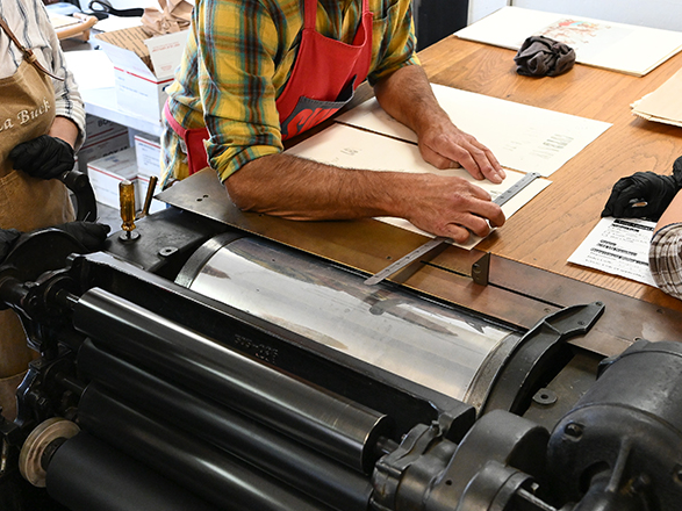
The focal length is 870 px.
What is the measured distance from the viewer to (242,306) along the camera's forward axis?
128 centimetres

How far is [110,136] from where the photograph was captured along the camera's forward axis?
391 centimetres

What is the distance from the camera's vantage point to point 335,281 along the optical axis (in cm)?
133

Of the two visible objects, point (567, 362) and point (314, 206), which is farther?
point (314, 206)

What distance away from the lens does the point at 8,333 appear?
1869 mm

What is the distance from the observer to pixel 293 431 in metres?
0.95

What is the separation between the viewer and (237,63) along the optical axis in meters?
1.60

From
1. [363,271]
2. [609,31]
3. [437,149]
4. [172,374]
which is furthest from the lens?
[609,31]

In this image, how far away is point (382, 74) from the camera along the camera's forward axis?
2.03 metres

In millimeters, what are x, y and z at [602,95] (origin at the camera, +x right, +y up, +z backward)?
(624, 384, -2099)

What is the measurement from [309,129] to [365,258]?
0.57 metres

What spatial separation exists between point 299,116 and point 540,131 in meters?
0.52

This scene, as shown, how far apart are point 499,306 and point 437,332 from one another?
150 millimetres

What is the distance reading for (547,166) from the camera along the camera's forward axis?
1744mm

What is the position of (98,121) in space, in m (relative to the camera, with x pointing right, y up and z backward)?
(-1.09, 0.60, -3.84)

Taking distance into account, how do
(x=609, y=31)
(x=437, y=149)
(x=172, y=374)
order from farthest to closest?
(x=609, y=31), (x=437, y=149), (x=172, y=374)

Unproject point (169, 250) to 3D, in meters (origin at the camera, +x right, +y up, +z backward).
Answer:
(-0.28, 0.01, -1.40)

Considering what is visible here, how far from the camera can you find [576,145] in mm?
1837

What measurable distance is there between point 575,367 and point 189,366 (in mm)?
488

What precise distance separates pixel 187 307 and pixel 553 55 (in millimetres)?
1439

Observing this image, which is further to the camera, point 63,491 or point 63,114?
point 63,114

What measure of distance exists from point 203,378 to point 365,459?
0.73ft

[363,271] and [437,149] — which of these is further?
[437,149]
